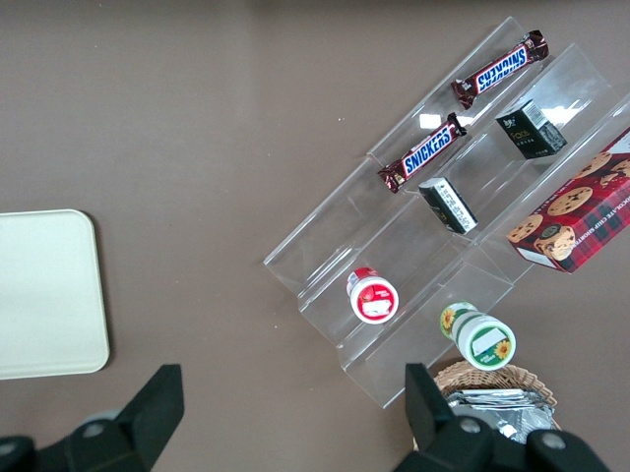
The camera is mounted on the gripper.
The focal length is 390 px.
**What is the distance between the camera and the spot at pixel (x=404, y=335) in cm?**
54.2

**Out of the spot at pixel (x=545, y=225) and the spot at pixel (x=381, y=168), which one is the farther away?**
spot at pixel (x=381, y=168)

**what depth is the spot at pixel (x=340, y=187) at
Report lengths in cm.**
59.9

**Work out how far the spot at pixel (x=377, y=24) is from the camera's viewpoint. Report lengths in cm.**
58.0

